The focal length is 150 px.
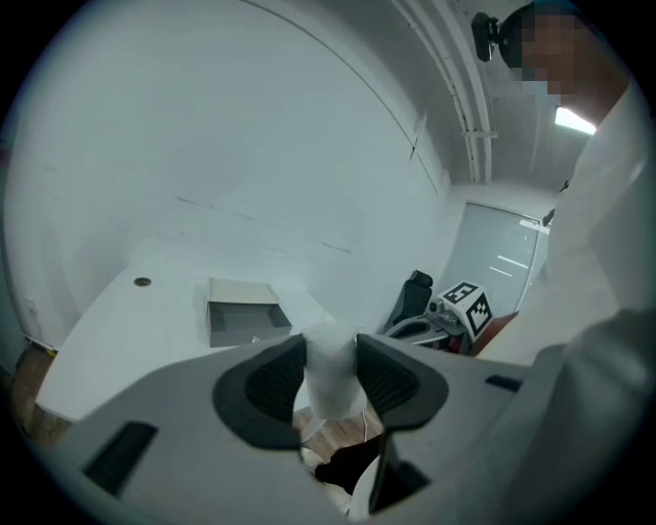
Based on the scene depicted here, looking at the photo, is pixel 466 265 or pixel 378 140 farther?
pixel 466 265

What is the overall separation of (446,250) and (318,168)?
1956 mm

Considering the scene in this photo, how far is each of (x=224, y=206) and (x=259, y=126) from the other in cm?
33.5

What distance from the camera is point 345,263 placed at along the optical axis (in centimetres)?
97.9

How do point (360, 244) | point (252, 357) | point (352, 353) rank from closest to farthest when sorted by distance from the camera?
1. point (252, 357)
2. point (352, 353)
3. point (360, 244)

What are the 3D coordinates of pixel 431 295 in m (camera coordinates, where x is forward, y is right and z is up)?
(1.796, 1.320, -0.439)

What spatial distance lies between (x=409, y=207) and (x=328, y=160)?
0.878 m

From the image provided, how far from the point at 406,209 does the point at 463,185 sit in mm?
1410

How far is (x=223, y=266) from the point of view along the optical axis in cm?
55.6

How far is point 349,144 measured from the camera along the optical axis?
685mm

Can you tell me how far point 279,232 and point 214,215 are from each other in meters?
0.270

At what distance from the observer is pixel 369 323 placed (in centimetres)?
151.3

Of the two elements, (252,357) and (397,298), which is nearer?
(252,357)

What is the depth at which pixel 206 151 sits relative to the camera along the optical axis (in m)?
0.371

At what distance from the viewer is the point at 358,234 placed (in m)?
0.952

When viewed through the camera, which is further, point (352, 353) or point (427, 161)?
point (427, 161)

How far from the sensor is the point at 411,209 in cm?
123.5

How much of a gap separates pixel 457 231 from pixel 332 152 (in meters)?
1.948

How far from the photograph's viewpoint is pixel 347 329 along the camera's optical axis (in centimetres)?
9.7

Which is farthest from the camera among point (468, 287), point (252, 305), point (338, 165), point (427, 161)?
point (427, 161)

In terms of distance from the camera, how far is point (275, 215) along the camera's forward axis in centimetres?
61.8

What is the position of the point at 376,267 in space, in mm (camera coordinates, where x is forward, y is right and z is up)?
(1210, 371, -37)

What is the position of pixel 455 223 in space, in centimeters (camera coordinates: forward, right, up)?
(168.7, 166.0, 52.6)
